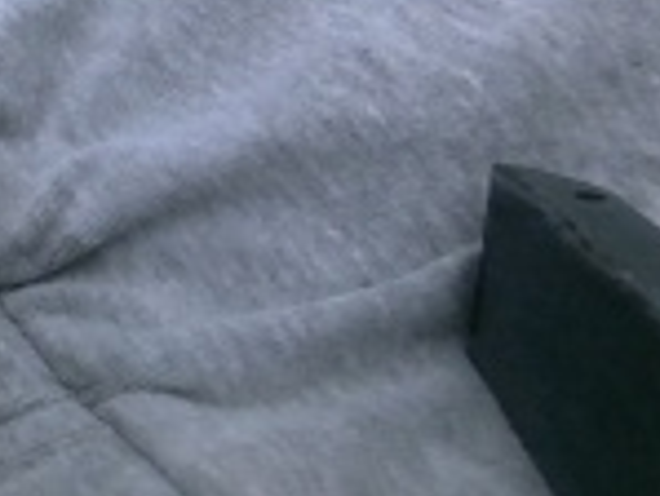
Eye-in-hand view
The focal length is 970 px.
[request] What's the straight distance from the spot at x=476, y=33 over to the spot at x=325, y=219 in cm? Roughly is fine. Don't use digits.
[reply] Three centimetres
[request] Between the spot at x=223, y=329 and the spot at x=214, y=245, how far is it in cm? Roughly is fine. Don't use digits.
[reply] One centimetre
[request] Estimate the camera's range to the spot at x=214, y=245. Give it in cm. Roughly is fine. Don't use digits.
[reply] Eleven centimetres
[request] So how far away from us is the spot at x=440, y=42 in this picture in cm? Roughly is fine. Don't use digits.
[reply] Eleven centimetres
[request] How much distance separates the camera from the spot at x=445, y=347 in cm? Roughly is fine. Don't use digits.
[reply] Ten centimetres
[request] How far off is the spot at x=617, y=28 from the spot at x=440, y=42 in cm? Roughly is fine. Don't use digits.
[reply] Two centimetres
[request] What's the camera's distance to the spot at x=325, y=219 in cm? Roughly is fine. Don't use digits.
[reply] Ten centimetres
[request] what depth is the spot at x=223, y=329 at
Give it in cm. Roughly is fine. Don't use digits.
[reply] Ten centimetres
